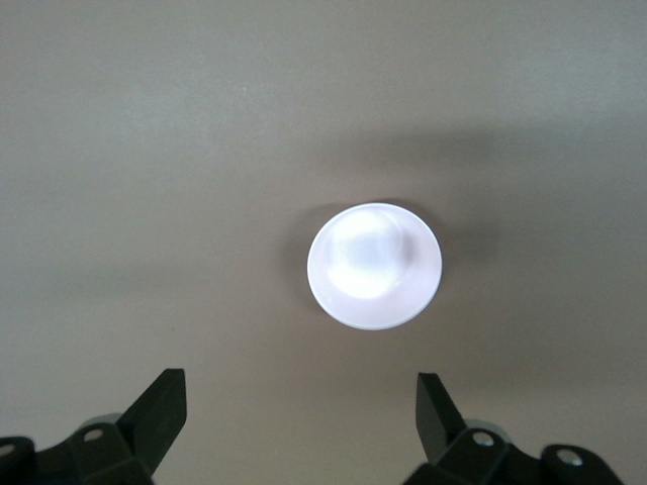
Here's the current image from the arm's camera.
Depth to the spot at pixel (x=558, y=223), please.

14.9 inches.

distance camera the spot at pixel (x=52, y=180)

14.7 inches.

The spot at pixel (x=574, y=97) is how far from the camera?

13.7 inches.

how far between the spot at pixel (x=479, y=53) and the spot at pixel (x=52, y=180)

16.3 inches.

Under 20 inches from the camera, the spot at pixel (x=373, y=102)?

Yes.

